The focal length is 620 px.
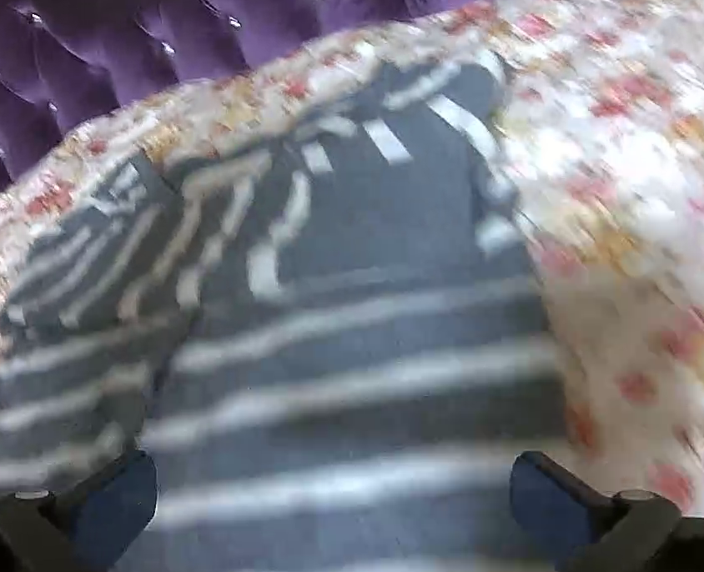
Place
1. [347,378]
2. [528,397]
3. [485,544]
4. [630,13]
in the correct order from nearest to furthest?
[485,544], [528,397], [347,378], [630,13]

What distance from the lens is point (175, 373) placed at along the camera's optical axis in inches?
11.19

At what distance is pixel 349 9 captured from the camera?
0.558 meters

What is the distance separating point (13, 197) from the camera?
61.8 cm

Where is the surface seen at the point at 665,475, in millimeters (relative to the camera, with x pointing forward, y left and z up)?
(175, -101, -59)

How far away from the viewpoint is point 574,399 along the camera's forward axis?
0.687 feet

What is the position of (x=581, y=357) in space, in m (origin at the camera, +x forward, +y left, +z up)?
(0.221, -0.086, -0.026)

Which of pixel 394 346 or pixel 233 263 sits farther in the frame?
pixel 233 263

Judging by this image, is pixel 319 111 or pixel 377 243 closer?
pixel 377 243

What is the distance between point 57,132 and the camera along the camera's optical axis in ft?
2.352

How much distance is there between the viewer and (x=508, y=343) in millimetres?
227

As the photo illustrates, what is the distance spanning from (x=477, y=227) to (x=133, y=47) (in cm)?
53.8

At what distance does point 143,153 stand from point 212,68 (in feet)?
0.663

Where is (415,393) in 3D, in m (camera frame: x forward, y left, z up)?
(0.225, -0.023, -0.039)

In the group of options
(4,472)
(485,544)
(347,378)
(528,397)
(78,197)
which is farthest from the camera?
(78,197)

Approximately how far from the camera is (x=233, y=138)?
47.5 centimetres

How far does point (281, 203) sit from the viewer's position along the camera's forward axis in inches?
13.80

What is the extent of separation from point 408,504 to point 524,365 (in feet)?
0.211

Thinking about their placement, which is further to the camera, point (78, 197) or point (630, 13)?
point (78, 197)

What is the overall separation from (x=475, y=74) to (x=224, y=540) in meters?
0.304

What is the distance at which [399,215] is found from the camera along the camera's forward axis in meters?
0.304

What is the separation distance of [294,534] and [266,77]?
451 millimetres
